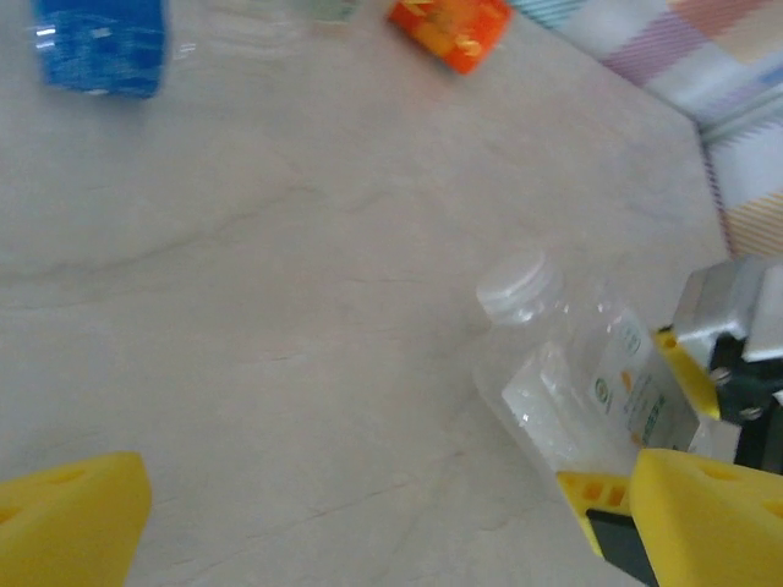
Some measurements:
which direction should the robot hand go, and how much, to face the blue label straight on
To aim the arm at the blue label, jog it 11.7 centimetres to the left and 7.9 centimetres up.
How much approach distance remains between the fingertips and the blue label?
The approach depth from the fingertips to the blue label is about 15.0 centimetres.
